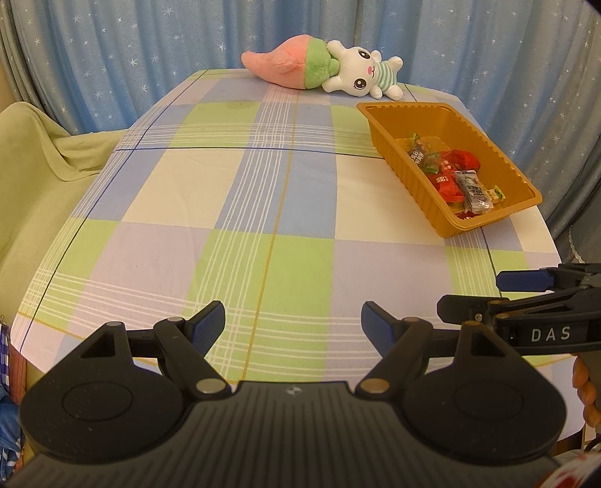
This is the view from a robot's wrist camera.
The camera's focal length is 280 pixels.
(1) Find the distance between the checked tablecloth located at x=244, y=195 and the camera.
Solution: 37.3 centimeters.
(2) Find the distance between the orange plastic tray located at x=406, y=106 and the camera.
Solution: 42.5 centimeters.
(3) Find the distance between the pink-and-green carrot located at x=323, y=68 and the camera.
Solution: 52.1 centimeters.
